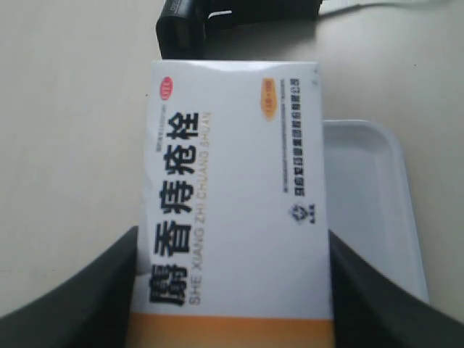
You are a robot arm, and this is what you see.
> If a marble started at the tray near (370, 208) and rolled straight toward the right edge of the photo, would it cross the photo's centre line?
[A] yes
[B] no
[B]
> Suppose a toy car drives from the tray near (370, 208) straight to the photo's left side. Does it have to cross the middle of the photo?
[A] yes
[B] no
[A]
